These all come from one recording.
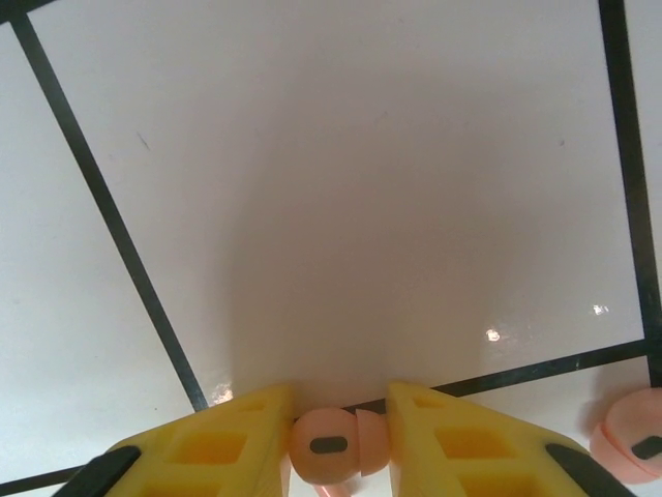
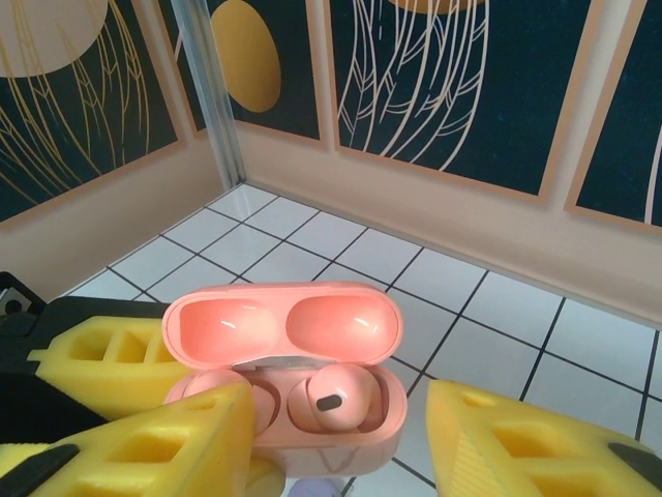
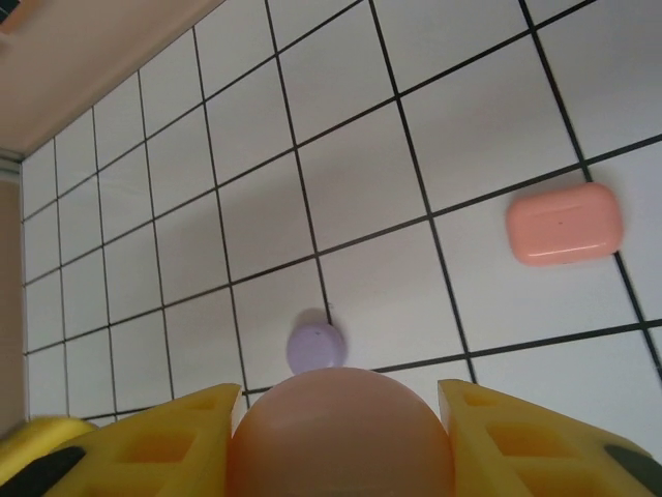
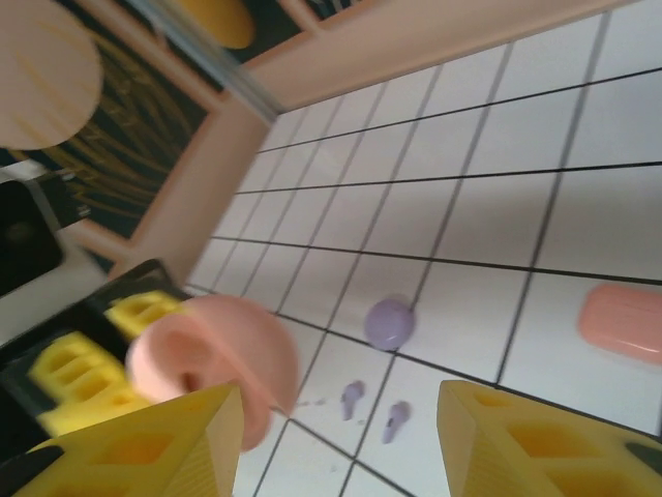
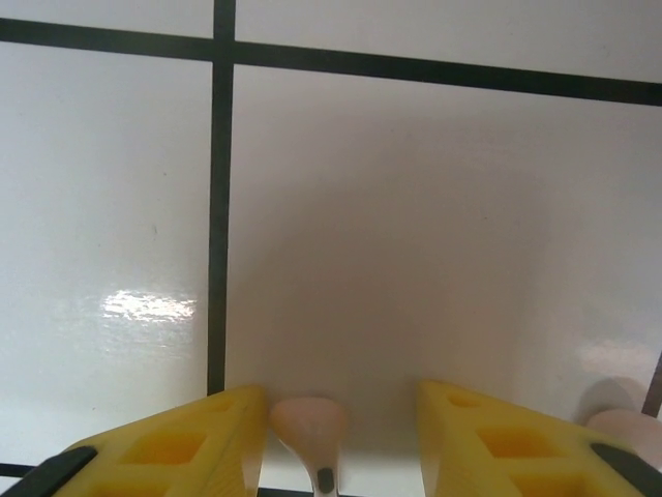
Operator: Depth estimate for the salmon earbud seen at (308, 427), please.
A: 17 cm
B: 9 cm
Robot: B: 9 cm
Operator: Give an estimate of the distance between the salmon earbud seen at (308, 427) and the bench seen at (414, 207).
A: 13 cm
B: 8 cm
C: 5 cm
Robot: C: 5 cm
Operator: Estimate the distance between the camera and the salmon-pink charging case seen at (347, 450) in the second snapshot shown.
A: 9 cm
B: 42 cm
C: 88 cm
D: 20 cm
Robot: A: 9 cm
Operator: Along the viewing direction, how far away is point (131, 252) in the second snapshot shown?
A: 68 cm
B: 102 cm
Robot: A: 68 cm
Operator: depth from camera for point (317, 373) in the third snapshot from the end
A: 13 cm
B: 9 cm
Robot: B: 9 cm
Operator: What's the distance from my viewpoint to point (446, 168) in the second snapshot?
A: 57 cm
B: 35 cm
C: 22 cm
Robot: A: 57 cm
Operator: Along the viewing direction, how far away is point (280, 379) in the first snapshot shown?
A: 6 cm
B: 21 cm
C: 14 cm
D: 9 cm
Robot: D: 9 cm
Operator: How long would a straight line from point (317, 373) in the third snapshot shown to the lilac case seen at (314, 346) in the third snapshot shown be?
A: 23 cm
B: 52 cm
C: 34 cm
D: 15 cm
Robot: A: 23 cm
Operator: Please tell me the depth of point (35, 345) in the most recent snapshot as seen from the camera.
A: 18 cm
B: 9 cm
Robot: B: 9 cm
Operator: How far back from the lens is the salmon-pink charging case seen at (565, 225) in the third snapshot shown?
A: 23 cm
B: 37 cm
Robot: A: 23 cm
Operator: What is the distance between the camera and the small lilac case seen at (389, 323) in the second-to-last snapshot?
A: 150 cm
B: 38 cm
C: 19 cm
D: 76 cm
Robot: B: 38 cm
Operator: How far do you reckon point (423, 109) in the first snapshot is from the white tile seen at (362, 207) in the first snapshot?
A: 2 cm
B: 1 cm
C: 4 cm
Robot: A: 2 cm
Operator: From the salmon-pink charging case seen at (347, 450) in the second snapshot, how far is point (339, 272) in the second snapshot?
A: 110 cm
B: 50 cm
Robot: B: 50 cm
